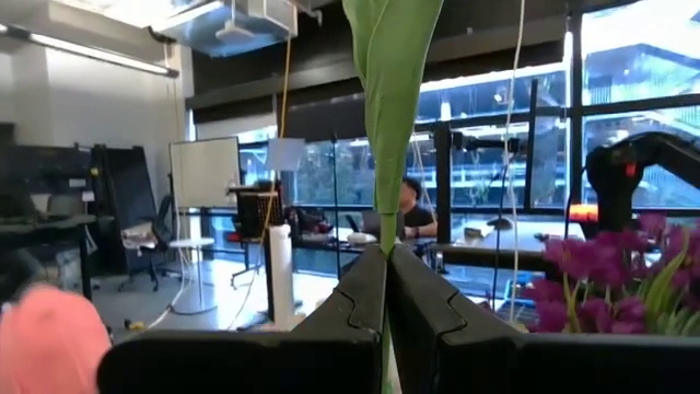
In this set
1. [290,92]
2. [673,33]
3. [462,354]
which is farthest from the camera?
[290,92]

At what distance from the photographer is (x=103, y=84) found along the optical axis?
161.92 inches

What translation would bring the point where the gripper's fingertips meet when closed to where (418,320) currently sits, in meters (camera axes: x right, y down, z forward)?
(0.002, 0.004, -0.042)

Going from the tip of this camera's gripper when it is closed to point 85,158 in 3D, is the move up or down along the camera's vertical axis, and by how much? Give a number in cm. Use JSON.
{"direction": "up", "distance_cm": 30.9}

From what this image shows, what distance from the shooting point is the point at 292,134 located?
13.288 ft

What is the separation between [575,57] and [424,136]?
4.533 ft

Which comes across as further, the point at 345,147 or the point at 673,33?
the point at 345,147

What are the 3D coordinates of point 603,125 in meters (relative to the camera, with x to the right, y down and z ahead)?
(2.018, -0.610, 2.833)

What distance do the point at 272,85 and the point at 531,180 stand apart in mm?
3604

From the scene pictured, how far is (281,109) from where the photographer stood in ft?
13.363

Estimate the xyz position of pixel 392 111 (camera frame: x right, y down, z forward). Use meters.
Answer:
(0.010, -0.024, 0.093)

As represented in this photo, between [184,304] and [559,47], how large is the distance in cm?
401.7

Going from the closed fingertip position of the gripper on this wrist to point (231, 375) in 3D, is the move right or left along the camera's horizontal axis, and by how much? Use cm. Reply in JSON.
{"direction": "left", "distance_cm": 2.2}

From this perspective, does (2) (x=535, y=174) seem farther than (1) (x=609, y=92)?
No

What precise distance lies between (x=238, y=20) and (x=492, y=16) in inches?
87.97

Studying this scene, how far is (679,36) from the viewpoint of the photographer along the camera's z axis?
101.76 inches

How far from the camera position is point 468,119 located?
3.339 m

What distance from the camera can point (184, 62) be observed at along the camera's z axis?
14.988ft

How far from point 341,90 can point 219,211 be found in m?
2.061

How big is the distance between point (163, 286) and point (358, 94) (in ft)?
9.727

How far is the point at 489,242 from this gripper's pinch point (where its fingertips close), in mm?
1151

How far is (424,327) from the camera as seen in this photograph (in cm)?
6.4

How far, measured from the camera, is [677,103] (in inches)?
103.52

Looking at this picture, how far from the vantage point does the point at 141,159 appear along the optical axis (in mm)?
4361

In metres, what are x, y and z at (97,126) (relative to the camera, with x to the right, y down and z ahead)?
(-2.990, -0.872, 4.107)

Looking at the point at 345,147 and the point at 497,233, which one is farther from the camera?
the point at 345,147

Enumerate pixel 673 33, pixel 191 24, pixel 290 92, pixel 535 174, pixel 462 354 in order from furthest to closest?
pixel 290 92
pixel 191 24
pixel 673 33
pixel 535 174
pixel 462 354
